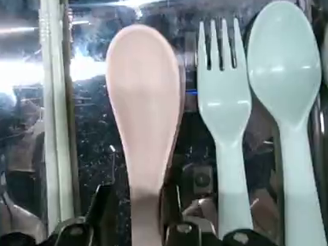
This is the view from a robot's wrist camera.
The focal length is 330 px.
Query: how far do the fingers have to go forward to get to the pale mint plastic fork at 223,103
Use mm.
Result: 7 mm
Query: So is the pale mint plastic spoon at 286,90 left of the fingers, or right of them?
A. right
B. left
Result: A
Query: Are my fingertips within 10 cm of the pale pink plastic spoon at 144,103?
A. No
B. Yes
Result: B
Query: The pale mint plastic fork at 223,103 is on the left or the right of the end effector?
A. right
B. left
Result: A
